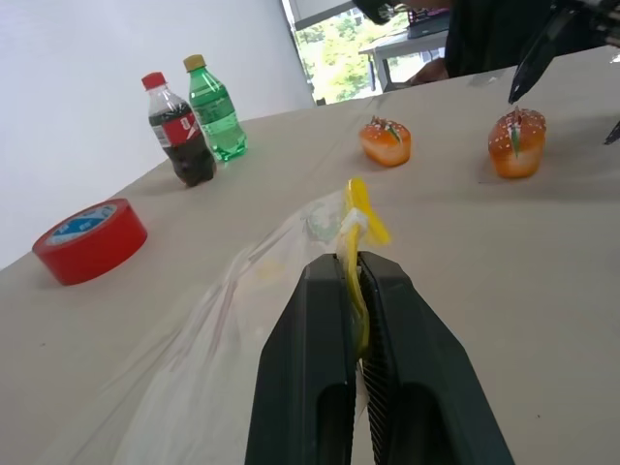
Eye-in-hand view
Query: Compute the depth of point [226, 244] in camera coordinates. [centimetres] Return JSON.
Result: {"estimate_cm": 37.7}
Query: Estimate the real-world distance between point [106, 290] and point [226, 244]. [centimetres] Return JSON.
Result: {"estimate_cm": 13.5}
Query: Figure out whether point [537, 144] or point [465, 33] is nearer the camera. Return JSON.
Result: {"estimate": "point [537, 144]"}
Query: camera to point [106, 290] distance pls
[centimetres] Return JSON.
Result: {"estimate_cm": 38.7}
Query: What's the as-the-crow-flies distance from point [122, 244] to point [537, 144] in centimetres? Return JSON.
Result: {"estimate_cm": 42.7}
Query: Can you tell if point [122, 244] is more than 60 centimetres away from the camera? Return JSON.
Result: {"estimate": false}
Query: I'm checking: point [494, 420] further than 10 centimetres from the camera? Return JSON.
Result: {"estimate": false}
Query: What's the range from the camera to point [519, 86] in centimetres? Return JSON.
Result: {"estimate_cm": 30.9}
